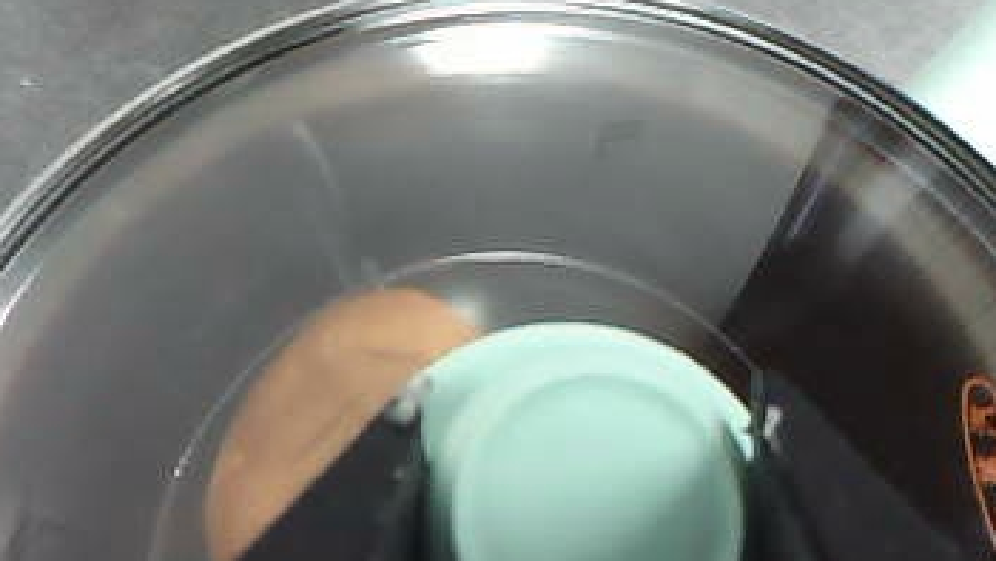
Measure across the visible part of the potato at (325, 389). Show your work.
True span ≈ 4.0 cm
Endpoints: (203, 503), (431, 293)
Span in pixels = √((431 - 203)² + (503 - 293)²) = 310 px
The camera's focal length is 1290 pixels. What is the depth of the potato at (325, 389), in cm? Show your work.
Depth = focal length · true span / span in pixels = 1290 · 4.0 / 310 = 16.6 cm
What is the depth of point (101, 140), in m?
0.159
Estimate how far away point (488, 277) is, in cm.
18.0
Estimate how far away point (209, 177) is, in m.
0.165
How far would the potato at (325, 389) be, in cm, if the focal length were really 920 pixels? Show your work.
Depth = focal length · true span / span in pixels = 920 · 4.0 / 310 = 11.9 cm
